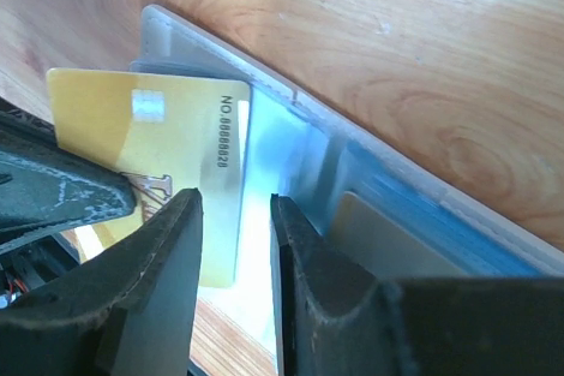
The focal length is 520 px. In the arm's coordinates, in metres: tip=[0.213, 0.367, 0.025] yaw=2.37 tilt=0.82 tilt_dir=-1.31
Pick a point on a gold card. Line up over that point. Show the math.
Gold card: at (156, 125)
Going straight down, the gripper lands at: (244, 196)
Gap right in the picture: about -0.021 m
Gap up in the picture: about 0.022 m
Picture right, in the arm's axes = (cos(yaw), sin(yaw)) = (cos(2.37), sin(2.37)) = (-0.717, 0.697)
Picture up, in the arm's axes = (-sin(yaw), cos(yaw)) = (-0.697, -0.717)
Move = gap right * picture right + gap up * picture up = -0.021 * (-0.717, 0.697) + 0.022 * (-0.697, -0.717) = (0.000, -0.030) m
New position = tip + move = (0.213, 0.367) + (0.000, -0.030) = (0.213, 0.337) m
Distance to move = sqrt(0.000^2 + (-0.030)^2) = 0.030 m
Lined up to begin with (within 0.02 m)? 0.030 >= 0.02, so no
